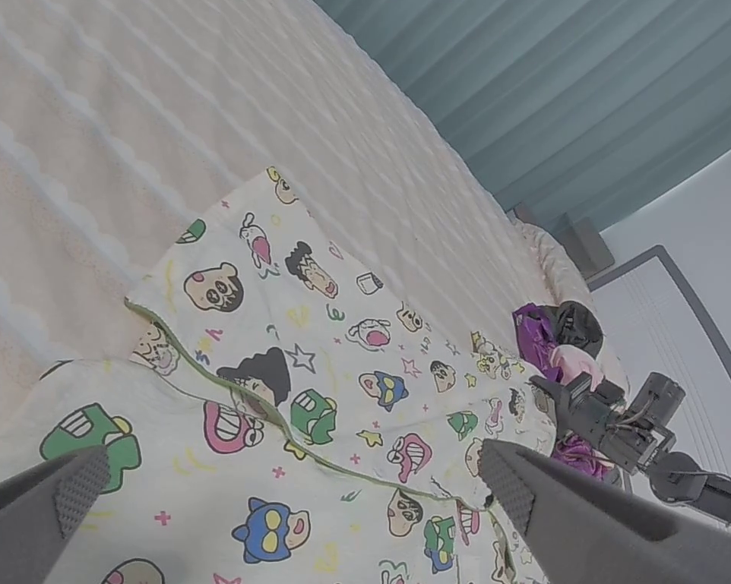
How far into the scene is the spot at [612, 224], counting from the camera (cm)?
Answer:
It's about 177.3 centimeters away.
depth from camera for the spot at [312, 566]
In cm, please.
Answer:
About 22.0 centimeters from the camera.
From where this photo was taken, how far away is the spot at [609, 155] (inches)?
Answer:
60.9 inches or so.
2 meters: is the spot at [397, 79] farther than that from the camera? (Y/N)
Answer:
N
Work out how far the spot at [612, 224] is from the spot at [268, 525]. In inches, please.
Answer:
Roughly 80.7 inches.
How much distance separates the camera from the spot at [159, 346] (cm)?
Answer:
That's 21.4 centimeters.
